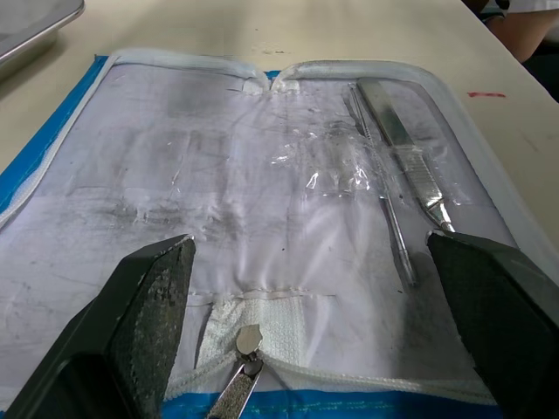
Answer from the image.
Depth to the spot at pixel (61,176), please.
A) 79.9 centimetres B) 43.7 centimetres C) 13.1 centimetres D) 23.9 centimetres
C

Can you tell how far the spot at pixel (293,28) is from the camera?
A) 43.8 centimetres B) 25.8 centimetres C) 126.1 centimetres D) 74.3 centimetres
B

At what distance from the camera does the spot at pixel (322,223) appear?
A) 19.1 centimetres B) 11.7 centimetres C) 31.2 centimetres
B

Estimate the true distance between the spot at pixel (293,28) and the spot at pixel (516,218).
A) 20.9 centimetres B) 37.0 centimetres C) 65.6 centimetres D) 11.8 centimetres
A

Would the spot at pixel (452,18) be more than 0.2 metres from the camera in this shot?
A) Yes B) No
A

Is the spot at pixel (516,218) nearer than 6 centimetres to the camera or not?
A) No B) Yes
A

